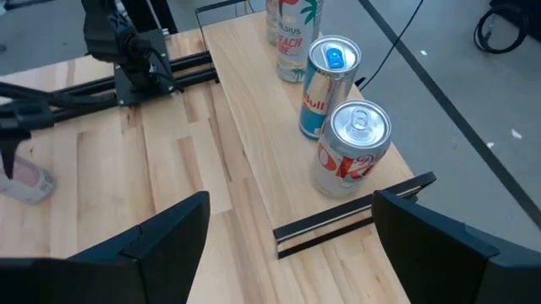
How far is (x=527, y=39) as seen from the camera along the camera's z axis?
1.774 meters

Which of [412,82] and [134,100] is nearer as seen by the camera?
[134,100]

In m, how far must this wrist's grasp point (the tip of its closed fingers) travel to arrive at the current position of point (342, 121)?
0.166

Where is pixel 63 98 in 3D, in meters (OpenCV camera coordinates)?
(-0.412, -0.113, 0.551)

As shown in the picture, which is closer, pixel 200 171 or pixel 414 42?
pixel 200 171

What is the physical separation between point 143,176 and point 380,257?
0.451 m

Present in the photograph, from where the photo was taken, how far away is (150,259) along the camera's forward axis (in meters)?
0.064

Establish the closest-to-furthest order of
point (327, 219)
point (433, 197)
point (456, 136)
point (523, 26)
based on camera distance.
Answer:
1. point (327, 219)
2. point (433, 197)
3. point (456, 136)
4. point (523, 26)

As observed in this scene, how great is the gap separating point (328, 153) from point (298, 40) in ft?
0.569

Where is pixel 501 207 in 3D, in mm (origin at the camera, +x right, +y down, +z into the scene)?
(1106, 253, 1279)

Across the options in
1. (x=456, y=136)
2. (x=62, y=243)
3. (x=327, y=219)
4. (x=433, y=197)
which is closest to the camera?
(x=327, y=219)

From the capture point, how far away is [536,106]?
1.534 metres

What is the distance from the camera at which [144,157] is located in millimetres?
545

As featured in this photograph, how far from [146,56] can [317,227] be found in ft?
1.536

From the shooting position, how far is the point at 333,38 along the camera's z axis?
0.951ft

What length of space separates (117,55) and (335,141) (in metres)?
0.437

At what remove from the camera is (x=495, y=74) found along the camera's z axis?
5.400 feet

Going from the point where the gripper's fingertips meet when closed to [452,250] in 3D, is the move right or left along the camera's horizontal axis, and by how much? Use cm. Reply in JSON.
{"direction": "right", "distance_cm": 3.4}

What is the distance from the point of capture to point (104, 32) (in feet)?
1.507

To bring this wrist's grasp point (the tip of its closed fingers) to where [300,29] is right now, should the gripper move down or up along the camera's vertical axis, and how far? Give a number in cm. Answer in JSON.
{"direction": "up", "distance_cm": 17.4}

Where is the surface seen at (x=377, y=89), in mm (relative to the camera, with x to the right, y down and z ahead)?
(652, -383, 1617)

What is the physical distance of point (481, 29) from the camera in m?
1.715

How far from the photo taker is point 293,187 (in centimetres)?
35.3

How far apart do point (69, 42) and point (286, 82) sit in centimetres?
210.1

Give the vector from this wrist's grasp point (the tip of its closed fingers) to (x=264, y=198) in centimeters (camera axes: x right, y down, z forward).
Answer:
(-1.4, 3.7, 23.8)

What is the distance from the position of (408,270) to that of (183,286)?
0.226ft

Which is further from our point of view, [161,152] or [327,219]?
[161,152]
